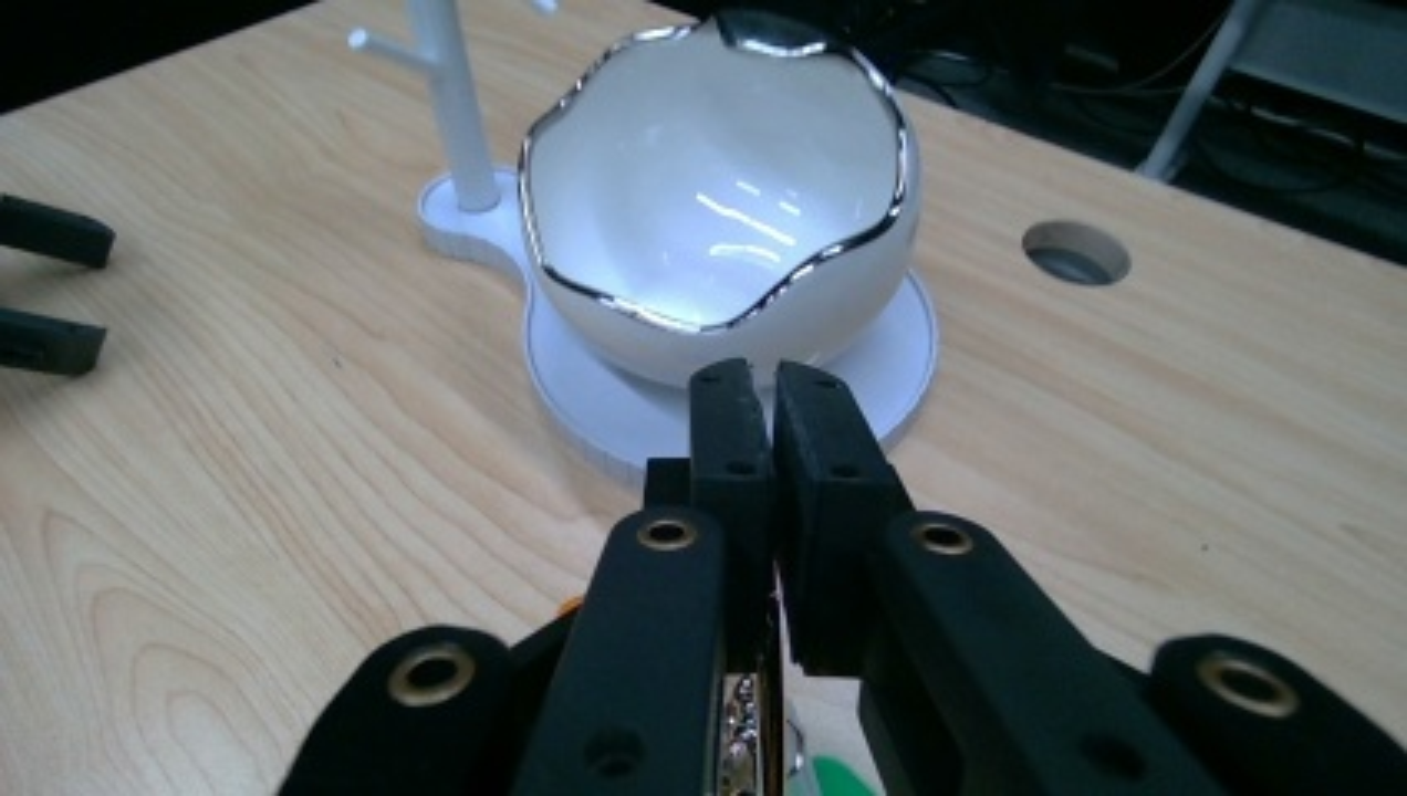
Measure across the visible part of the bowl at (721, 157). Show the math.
Real span ≈ 13.0 cm
Edges: (522, 197), (917, 197)
Span in pixels = 917 - 522 = 395 px
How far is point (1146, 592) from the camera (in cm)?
23.4
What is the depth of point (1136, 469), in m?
0.264
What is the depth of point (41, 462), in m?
0.270
